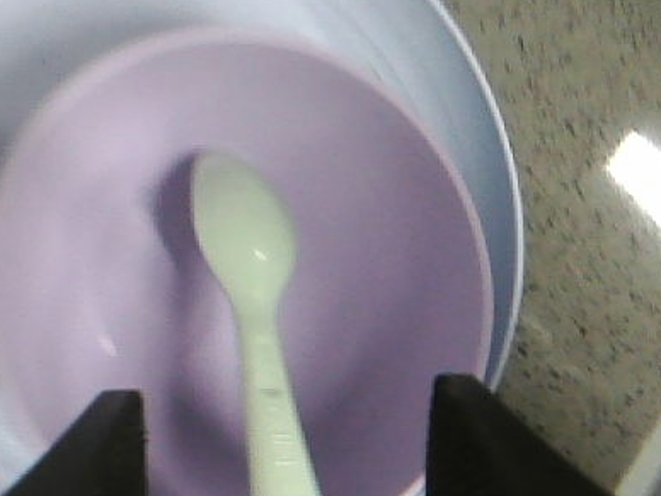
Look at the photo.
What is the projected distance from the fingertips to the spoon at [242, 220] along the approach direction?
11.1 centimetres.

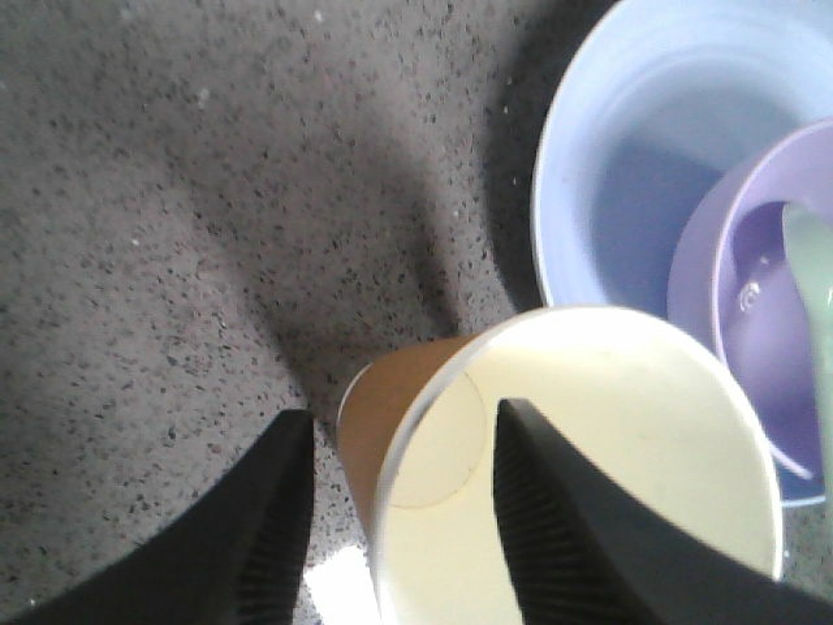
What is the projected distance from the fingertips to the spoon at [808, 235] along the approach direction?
16.8 centimetres.

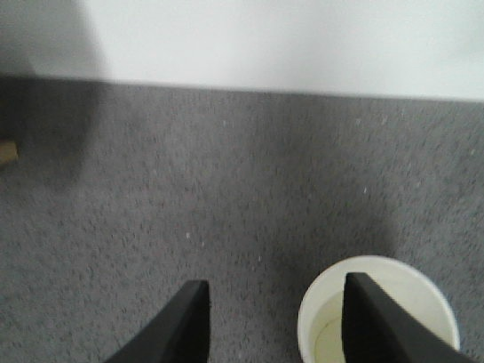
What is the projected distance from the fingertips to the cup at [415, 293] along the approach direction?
13.1 centimetres.

